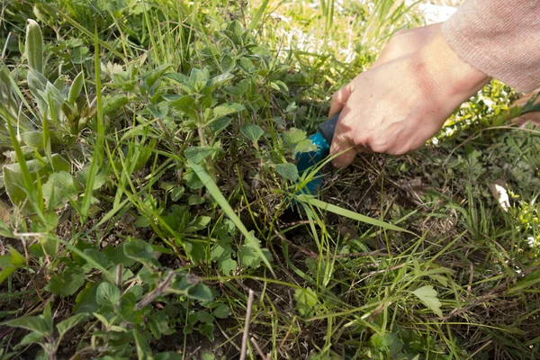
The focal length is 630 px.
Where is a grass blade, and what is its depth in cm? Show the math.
Location: (228, 210)
Opposite edges: (193, 164), (274, 275)
Apparent size = √((274 − 193)² + (275 − 164)²) = 137 px
Actual size ≈ 9.6 cm
Depth = focal length × actual size / apparent size = 630 × 9.6 / 137 = 44.1 cm
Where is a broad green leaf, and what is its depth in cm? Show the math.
Location: (34, 46)
Opposite edges: (31, 19), (38, 71)
Apparent size = √((38 − 31)² + (71 − 19)²) = 52 px
Actual size ≈ 4.2 cm
Depth = focal length × actual size / apparent size = 630 × 4.2 / 52 = 50.9 cm
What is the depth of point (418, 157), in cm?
67.0
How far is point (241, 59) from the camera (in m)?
0.50
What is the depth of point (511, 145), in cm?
69.2
